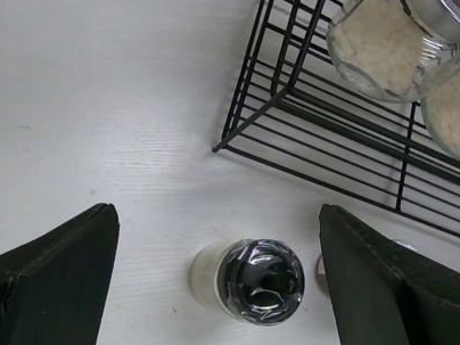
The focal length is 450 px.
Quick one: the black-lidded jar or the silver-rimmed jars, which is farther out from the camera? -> the black-lidded jar
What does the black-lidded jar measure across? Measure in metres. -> roughly 0.058 m
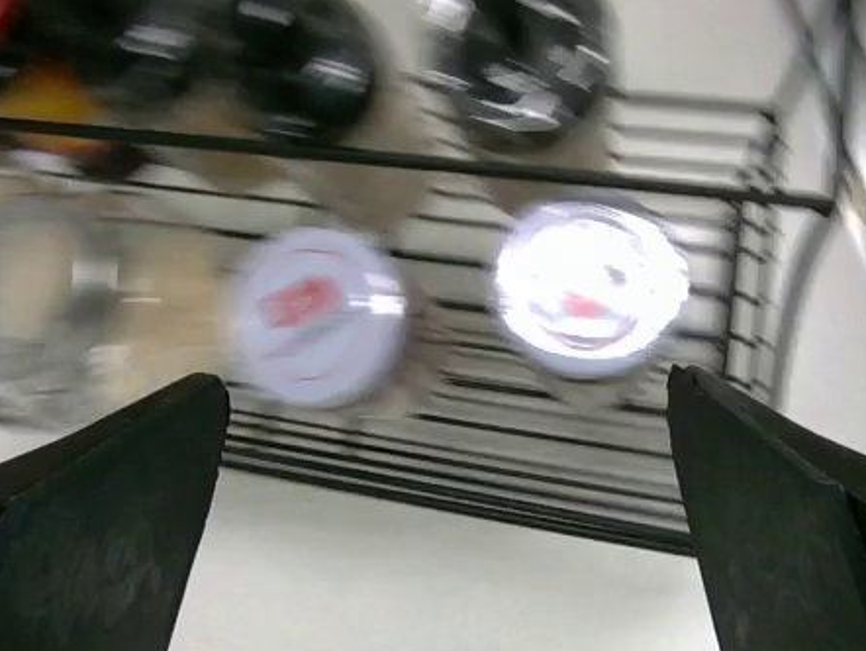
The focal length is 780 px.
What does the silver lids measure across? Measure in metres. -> roughly 0.061 m
